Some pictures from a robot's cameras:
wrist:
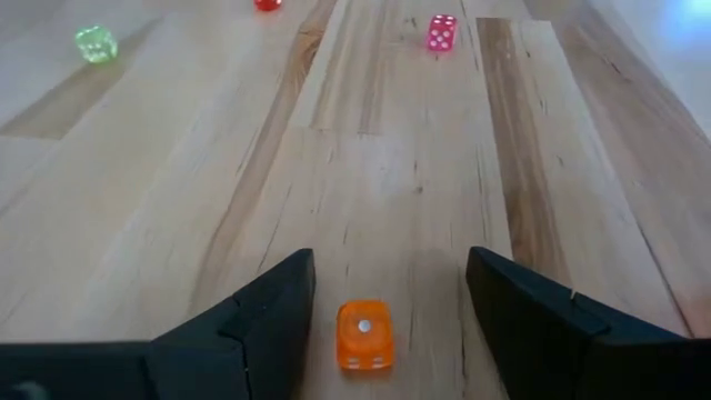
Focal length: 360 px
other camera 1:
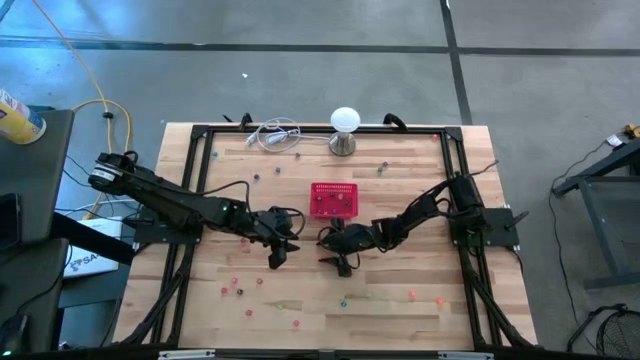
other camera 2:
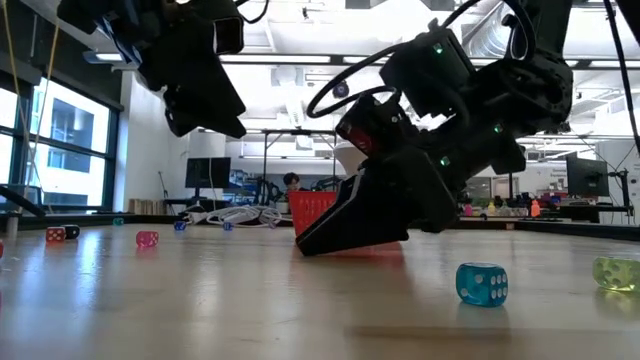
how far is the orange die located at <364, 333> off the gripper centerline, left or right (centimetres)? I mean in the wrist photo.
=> Approximately 1.0 cm to the left.
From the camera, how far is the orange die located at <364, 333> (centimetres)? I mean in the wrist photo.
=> Its depth is about 9.0 cm.
